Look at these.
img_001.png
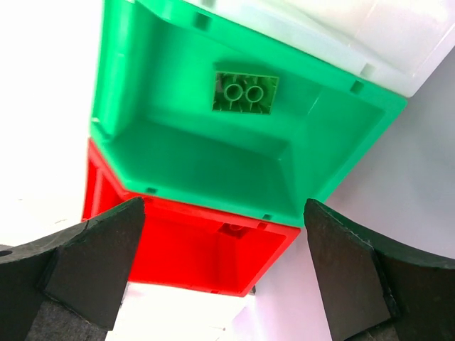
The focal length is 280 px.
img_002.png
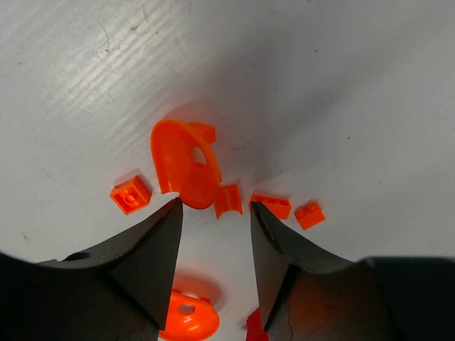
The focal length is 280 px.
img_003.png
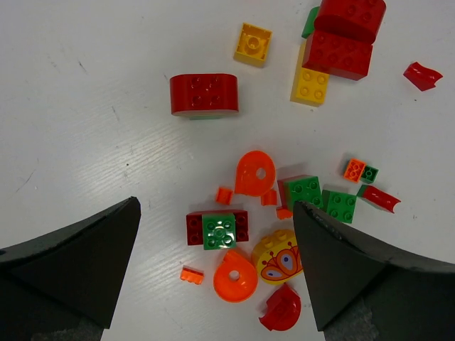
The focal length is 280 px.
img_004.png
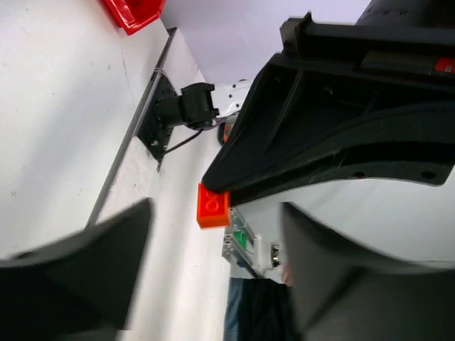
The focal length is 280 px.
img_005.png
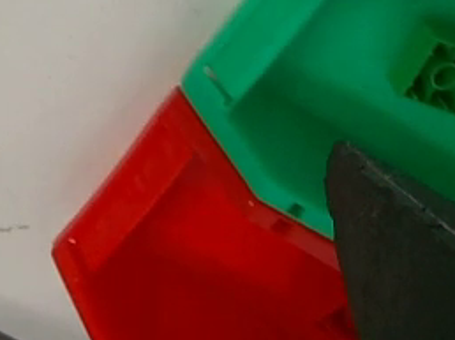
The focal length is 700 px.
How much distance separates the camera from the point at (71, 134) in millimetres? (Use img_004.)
395 mm
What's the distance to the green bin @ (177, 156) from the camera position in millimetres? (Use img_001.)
220 mm
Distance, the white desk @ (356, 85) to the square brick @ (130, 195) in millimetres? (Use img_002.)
132 mm
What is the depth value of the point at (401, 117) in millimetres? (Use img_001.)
251 mm
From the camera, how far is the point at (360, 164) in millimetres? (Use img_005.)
130 mm
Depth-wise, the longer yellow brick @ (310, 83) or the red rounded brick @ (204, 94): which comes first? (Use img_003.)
The red rounded brick
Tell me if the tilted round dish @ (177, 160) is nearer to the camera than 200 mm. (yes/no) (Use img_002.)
Yes
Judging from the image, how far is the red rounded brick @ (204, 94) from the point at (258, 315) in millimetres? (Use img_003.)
247 mm
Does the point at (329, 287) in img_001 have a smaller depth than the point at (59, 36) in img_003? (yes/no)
Yes
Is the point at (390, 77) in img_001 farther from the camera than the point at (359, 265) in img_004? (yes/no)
Yes
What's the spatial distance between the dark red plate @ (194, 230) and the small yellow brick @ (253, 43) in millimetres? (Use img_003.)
203 mm
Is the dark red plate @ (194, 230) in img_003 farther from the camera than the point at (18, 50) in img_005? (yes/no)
No
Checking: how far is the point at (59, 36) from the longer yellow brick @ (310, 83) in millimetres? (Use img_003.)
263 mm
